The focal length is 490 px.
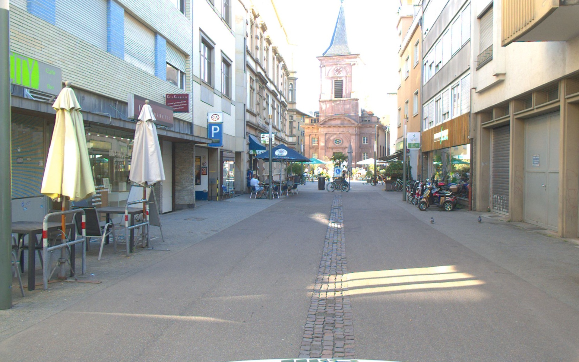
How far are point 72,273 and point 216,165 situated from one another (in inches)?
688

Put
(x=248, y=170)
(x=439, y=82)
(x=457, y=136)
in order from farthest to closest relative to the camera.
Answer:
(x=248, y=170) > (x=439, y=82) > (x=457, y=136)

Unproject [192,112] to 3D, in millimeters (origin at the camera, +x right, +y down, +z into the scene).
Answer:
(-4129, -2544, 19800)

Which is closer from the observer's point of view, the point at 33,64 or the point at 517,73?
the point at 33,64

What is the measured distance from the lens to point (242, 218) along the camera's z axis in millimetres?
16094

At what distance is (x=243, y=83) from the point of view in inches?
1145

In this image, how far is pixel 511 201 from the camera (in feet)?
50.5

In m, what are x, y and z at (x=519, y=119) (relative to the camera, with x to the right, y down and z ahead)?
(7.04, -1.73, 15.20)

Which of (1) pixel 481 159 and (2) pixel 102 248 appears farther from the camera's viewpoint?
(1) pixel 481 159

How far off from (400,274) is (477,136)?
1319 cm

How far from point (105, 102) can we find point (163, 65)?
4.56 m

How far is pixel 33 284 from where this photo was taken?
669 centimetres

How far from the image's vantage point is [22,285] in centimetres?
642

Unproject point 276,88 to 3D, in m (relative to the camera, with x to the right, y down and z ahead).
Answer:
(-1.67, -8.29, 47.36)

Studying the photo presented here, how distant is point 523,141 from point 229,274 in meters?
11.5

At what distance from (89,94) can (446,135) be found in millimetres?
17199

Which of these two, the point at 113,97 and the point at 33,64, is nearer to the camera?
the point at 33,64

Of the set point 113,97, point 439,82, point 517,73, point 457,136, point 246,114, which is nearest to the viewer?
point 113,97

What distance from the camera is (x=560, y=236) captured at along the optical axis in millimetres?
11730

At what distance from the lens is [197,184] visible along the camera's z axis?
24728mm

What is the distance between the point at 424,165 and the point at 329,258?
23106mm

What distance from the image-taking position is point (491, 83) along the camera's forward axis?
16551 mm

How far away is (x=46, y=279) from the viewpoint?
20.9 feet
